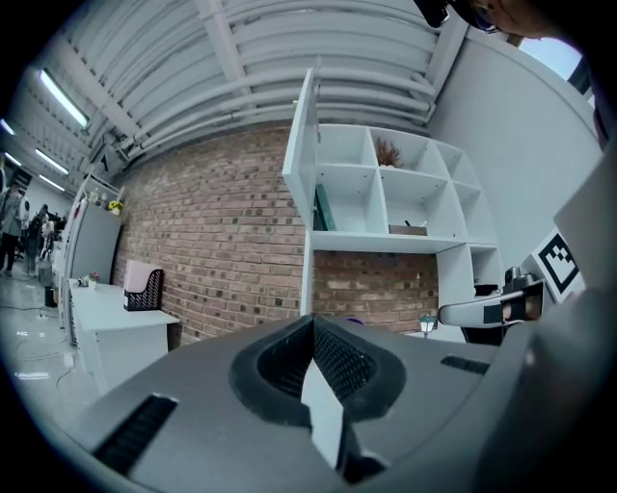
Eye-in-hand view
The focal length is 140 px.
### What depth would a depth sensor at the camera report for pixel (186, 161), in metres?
Approx. 1.116 m.

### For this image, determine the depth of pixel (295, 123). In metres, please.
Approx. 0.259 m.

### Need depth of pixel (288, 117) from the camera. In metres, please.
Approx. 1.165 m.

